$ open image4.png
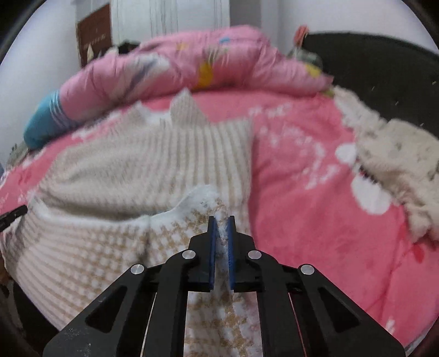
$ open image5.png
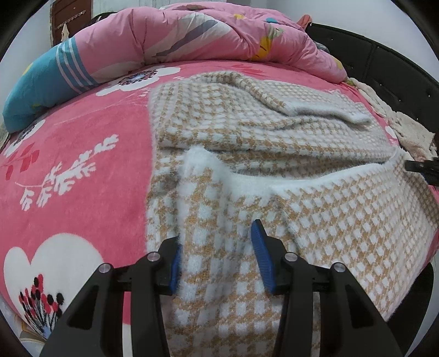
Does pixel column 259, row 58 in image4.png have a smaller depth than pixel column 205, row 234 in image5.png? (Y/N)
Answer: N
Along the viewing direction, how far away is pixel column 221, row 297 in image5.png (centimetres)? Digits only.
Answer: 8.3
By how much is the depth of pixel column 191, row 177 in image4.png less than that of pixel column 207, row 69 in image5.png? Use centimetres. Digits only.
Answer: 18.0
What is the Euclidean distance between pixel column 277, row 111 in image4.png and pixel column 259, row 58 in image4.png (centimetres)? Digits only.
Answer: 34.0
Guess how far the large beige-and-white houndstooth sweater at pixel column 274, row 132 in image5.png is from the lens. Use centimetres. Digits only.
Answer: 15.4
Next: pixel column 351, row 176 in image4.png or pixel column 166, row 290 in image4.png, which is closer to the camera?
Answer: pixel column 166, row 290 in image4.png
